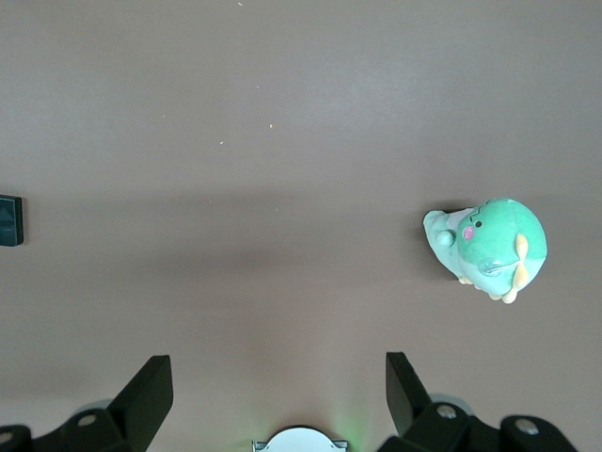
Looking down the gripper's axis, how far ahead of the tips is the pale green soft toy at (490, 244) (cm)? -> about 27.5 centimetres
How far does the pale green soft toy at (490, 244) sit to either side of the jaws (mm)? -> 240 millimetres right
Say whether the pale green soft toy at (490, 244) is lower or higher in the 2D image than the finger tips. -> higher
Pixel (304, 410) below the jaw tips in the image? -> yes
